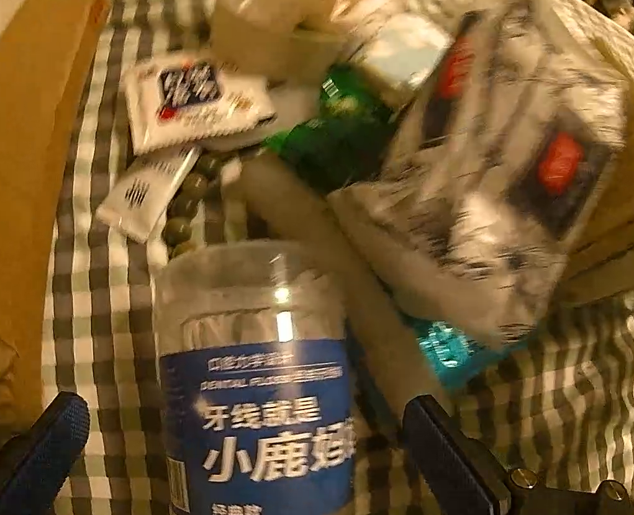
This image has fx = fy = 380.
<question>If I'm looking through this camera, how far away is the spot at pixel column 282, row 32? Reply in plain English.</question>
<answer>Its depth is about 14.1 cm.</answer>
<question>Depth estimate for the spot at pixel column 464, row 169, please. Reply in plain English.</question>
<answer>10.0 cm.</answer>
<question>Depth-wise, the spot at pixel column 290, row 285 or the spot at pixel column 240, row 94: which comes first? Reply in plain English.</question>
<answer>The spot at pixel column 290, row 285.</answer>
<question>Range to the spot at pixel column 33, row 241? Reply in plain English.</question>
<answer>I'd say 10.9 cm.</answer>
<question>I'd like to know which is nearer the camera: the spot at pixel column 97, row 404 or the spot at pixel column 418, row 75. Reply in plain English.</question>
<answer>The spot at pixel column 97, row 404 is closer.</answer>
<question>Between the spot at pixel column 282, row 32 and the spot at pixel column 97, row 404, how far is it? Reply in plain English.</question>
<answer>Roughly 16.6 cm in a straight line.</answer>
<question>The spot at pixel column 418, row 75 to the spot at pixel column 240, row 94, how far? Reply in plain English.</question>
<answer>Looks like 8.3 cm.</answer>
